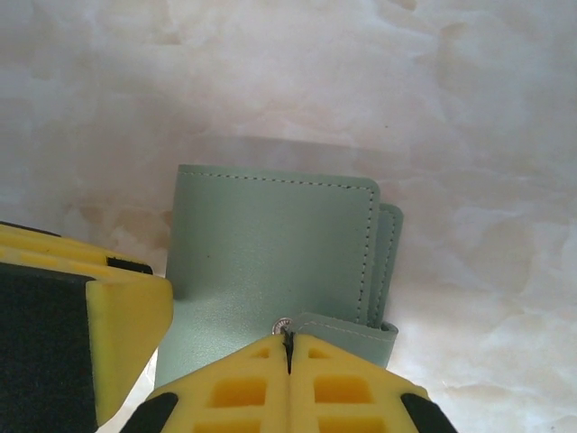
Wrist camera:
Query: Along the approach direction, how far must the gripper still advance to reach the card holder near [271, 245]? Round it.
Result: About 3 cm along the axis.
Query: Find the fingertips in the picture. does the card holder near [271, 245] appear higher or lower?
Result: In the picture, the card holder near [271, 245] appears higher than the fingertips.
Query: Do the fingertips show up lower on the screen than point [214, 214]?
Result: Yes.
